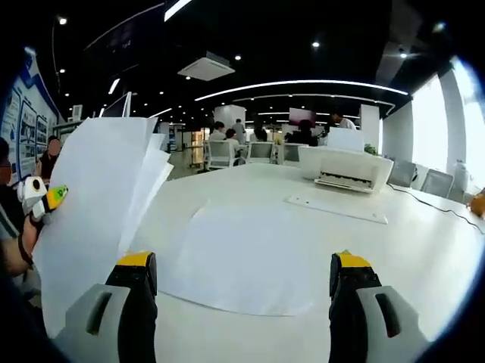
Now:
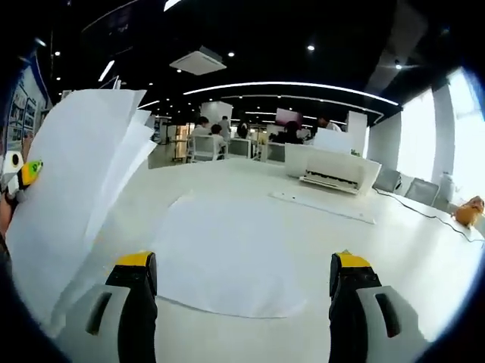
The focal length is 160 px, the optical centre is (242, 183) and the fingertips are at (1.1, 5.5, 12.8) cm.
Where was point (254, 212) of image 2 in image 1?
[269, 219]
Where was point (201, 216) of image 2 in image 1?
[220, 226]
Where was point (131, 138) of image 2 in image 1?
[149, 163]
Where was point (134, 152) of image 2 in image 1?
[154, 177]
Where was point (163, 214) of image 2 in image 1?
[185, 225]
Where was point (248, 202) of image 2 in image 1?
[263, 209]
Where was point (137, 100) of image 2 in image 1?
[150, 127]
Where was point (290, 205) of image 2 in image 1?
[304, 209]
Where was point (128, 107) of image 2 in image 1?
[143, 134]
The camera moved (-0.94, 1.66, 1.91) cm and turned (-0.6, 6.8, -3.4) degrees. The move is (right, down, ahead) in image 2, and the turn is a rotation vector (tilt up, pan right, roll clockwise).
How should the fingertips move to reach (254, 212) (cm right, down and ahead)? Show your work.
Match in image 1: (269, 219)
Lens distortion: small
With the camera's turn undone = (269, 219) rotated by (0.6, -6.8, 3.4) degrees = (248, 218)
Disparity in x = 248 - 254 = -6 px, too small to triangulate
Estimated depth ≈ 31.0 cm
Right of the camera = (x - centre x) · depth / focal length = (254 - 242) · 31.0 / 160 = 2.3 cm
Down from the camera = (y - centre y) · depth / focal length = (212 - 183) · 31.0 / 160 = 5.6 cm
Offset = (right, down, depth) - fingertips = (2.3, 5.6, 31.0) - (1.1, 5.5, 12.8) = (1.2, 0.1, 18.2) cm
Would closing now pinch that exact spot? no
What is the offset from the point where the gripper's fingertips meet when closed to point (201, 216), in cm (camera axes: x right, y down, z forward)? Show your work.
Match in image 1: (220, 226)
Lens distortion: small
With the camera's turn undone = (220, 226) rotated by (0.6, -6.8, 3.4) degrees = (198, 223)
Disparity in y = 223 - 216 = 7 px, too small to triangulate
Estimated depth ≈ 26.7 cm
Right of the camera ≈ -7.1 cm
Down from the camera ≈ 5.8 cm
Offset = (right, down, depth) - fingertips = (-7.1, 5.8, 26.7) - (1.1, 5.5, 12.8) = (-8.2, 0.3, 13.9) cm
Would closing now pinch that exact spot? no
